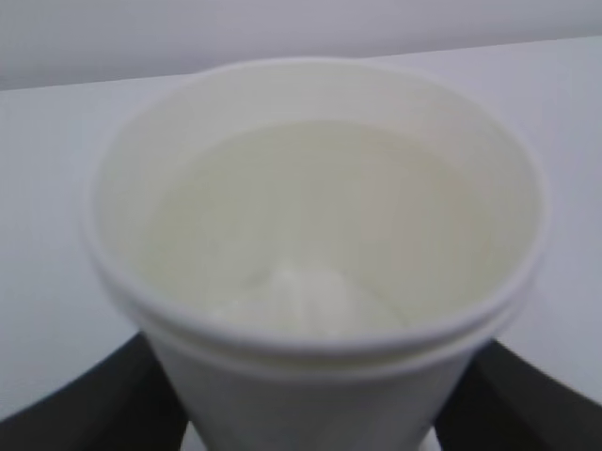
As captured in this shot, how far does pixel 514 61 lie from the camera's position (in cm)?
29.9

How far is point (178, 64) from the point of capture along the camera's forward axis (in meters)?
0.313

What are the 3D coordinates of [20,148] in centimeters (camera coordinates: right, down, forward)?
(-13.2, -2.9, 22.0)

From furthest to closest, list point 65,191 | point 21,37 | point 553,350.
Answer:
point 21,37
point 65,191
point 553,350

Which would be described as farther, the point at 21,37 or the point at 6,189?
the point at 21,37

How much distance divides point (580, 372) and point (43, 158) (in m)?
0.225

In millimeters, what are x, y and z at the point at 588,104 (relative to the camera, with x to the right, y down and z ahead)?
(157, -58, 255)

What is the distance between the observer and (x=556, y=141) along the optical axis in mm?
227

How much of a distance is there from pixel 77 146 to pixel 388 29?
0.223 meters

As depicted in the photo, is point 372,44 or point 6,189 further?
point 372,44

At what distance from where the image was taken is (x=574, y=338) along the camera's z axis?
0.466 ft

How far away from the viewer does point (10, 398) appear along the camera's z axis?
4.98 inches

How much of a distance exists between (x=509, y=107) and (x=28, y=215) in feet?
0.777

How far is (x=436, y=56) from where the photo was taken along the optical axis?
0.304m

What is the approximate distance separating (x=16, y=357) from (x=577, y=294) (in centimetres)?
17.6

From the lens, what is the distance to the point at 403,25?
1.086 feet

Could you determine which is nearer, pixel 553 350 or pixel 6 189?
pixel 553 350

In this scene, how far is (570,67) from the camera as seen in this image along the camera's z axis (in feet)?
0.959

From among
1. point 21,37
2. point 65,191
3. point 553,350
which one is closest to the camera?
point 553,350

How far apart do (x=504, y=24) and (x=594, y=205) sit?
210mm

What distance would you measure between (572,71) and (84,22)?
299 millimetres

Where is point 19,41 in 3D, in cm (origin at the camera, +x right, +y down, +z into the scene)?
(-17.0, -10.2, 28.2)

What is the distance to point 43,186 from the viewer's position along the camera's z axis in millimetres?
198
